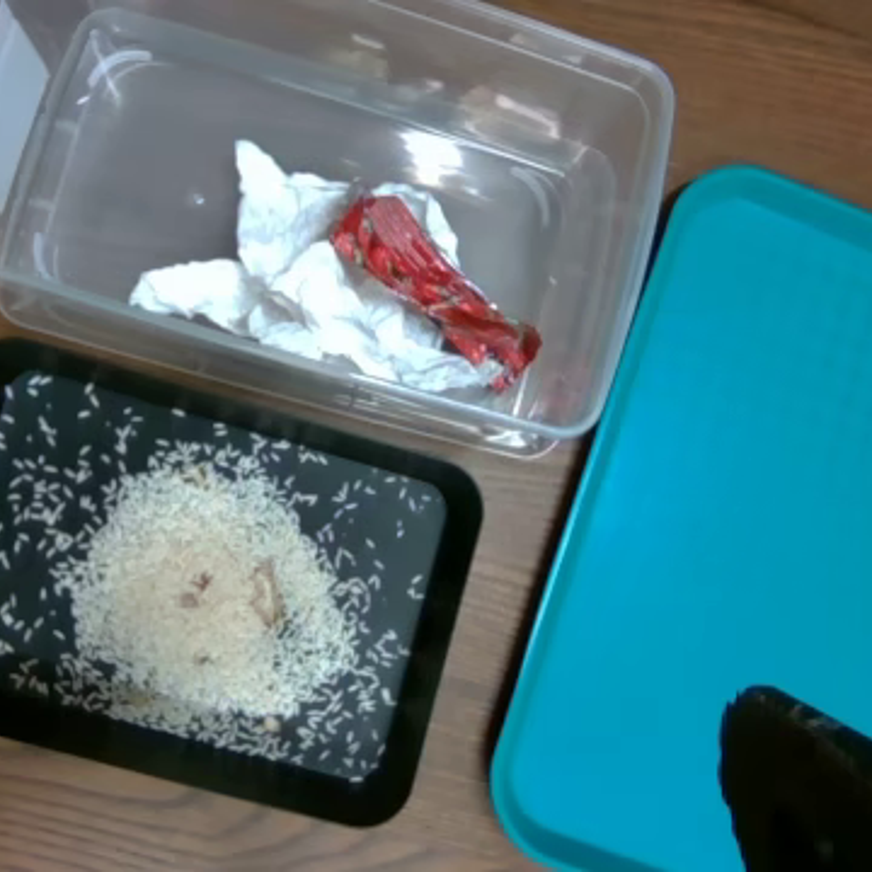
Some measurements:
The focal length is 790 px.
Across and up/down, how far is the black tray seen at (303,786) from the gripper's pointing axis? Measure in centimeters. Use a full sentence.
Aligning the claw with the black tray seen at (303,786) in the end effector's frame takes 2.5 cm left and 27.7 cm down.
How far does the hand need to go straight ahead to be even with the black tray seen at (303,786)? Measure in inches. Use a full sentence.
The approach depth from the fingertips to the black tray seen at (303,786) is about 8.8 in.
